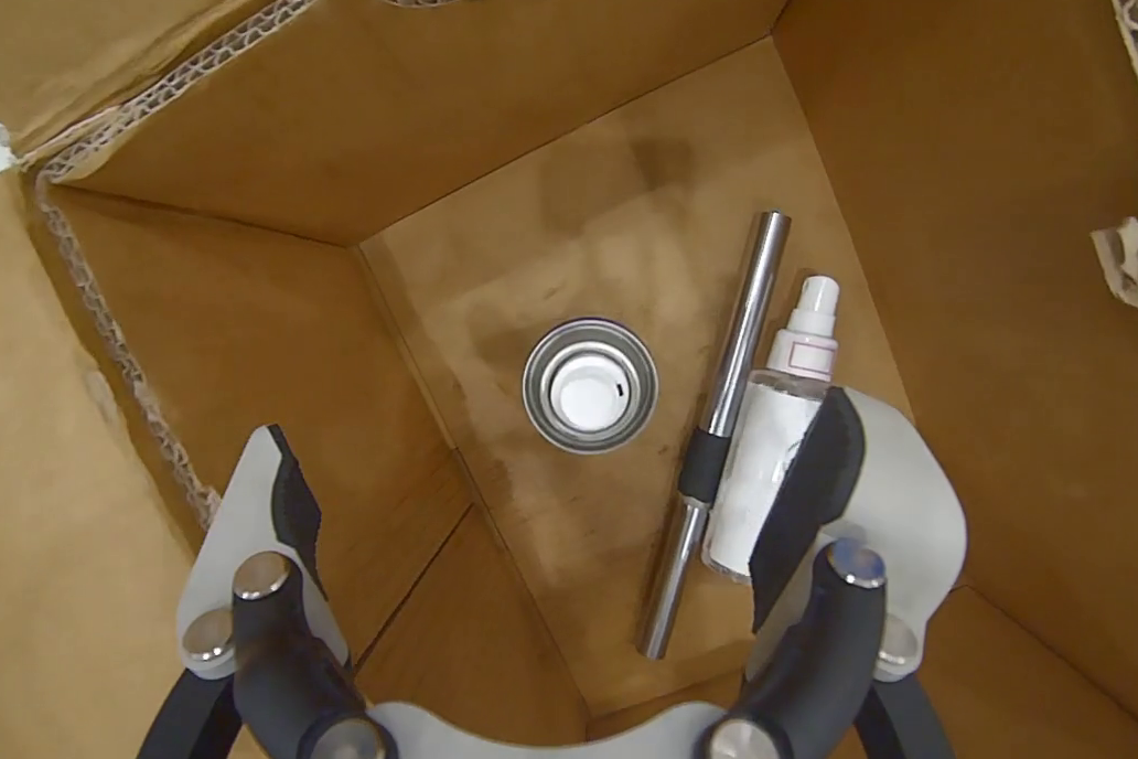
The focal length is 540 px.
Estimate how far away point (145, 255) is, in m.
0.140
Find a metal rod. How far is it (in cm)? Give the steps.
Pixel: (706, 451)
Opposite edges: (646, 656), (777, 211)
Apparent span = sqrt((777 - 646)^2 + (656 - 211)^2) = 464 px
Actual span: about 22.9 cm
Depth = focal length * actual span / apparent span = 540 * 22.9 / 464 = 26.7 cm
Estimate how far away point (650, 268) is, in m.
0.256
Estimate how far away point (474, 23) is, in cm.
13.8
